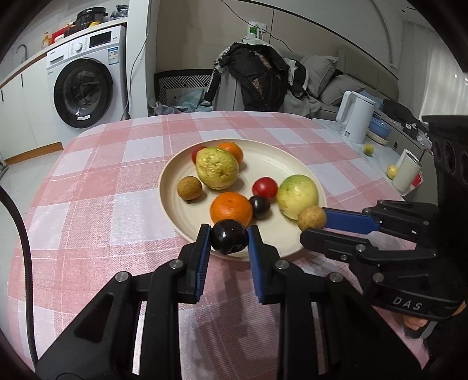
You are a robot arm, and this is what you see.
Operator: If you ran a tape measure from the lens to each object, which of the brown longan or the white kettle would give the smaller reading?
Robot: the brown longan
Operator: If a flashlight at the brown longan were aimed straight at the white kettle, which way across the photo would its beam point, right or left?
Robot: right
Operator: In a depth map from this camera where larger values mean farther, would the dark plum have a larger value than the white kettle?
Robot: no
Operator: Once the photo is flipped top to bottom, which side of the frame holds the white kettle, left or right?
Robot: right
